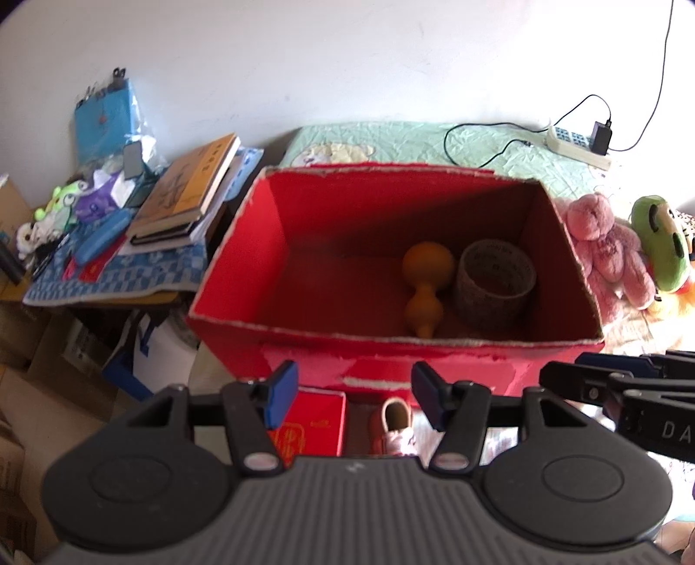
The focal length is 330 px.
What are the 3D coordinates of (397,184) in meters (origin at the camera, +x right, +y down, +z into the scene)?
(0.039, -0.104, 0.312)

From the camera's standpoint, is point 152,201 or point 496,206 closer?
point 496,206

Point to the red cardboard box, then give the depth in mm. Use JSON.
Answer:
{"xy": [391, 360], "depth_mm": 200}

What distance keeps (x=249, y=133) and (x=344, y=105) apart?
0.242m

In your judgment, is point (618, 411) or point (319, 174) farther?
point (319, 174)

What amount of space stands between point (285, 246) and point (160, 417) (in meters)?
0.334

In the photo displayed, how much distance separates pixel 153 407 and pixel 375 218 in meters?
0.309

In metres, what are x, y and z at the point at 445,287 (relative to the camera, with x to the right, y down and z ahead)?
(0.091, -0.001, 0.331)

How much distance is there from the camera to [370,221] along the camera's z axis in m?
0.355

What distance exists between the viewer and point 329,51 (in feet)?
1.763

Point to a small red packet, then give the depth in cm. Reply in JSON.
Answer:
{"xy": [319, 419], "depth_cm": 23.9}

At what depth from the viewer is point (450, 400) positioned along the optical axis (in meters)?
0.097

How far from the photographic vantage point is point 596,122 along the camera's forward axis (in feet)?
1.563

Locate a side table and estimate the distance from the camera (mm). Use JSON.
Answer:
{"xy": [113, 278], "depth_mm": 441}

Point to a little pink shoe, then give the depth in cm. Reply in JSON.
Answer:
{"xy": [393, 423], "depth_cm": 24.3}

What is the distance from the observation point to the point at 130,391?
77.4 cm

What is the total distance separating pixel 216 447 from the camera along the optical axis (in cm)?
26.3

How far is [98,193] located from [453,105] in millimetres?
843

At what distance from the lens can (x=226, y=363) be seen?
25.2 centimetres

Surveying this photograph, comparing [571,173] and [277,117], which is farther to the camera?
[277,117]

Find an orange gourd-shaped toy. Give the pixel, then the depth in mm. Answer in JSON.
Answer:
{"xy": [426, 278], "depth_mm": 326}

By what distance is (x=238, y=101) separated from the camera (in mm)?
625
